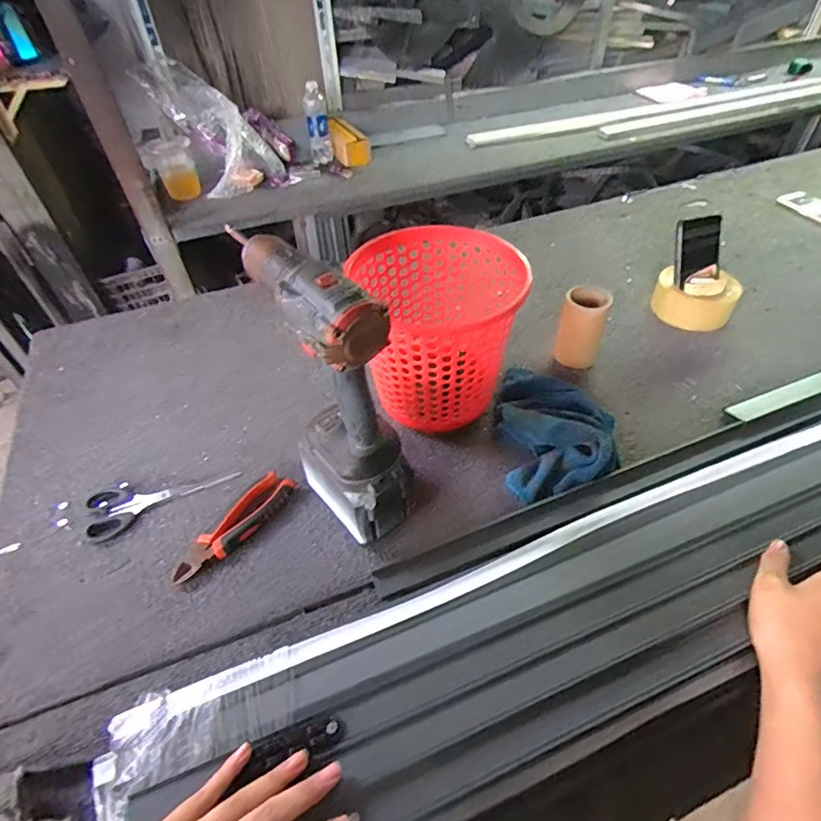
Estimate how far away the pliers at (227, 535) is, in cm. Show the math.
Edges: (174, 585), (287, 478)
Real size parallel to the image plane ≈ 16.9 cm
Apparent size = √((287 − 174)² + (585 − 478)²) = 156 px
Focal length ≈ 500 px
Distance = focal length × real size ÷ apparent size = 500 × 16.9 ÷ 156 = 54.2 cm
